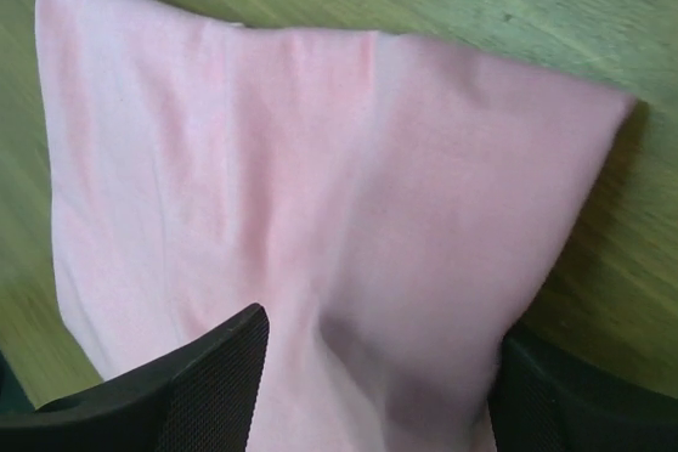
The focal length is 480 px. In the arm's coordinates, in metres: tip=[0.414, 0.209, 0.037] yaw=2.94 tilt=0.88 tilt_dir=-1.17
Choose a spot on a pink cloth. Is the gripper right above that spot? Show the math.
Pink cloth: pixel (380, 187)
Going straight down, the gripper lands at: (369, 313)
Error right in the image ~ 0.009 m
Error up in the image ~ 0.039 m
Image right, in the arm's axes = (cos(yaw), sin(yaw)) = (cos(2.94), sin(2.94)) = (-0.980, 0.200)
Image up, in the arm's axes = (-sin(yaw), cos(yaw)) = (-0.200, -0.980)
Move = error right * image right + error up * image up = 0.009 * (-0.980, 0.200) + 0.039 * (-0.200, -0.980) = (-0.017, -0.036) m
Target = tip + move = (0.414, 0.209) + (-0.017, -0.036) = (0.397, 0.173) m
Distance to move = sqrt((-0.017)**2 + (-0.036)**2) = 0.040 m
Lined up (within 0.02 m)? 0.040 >= 0.02, so no
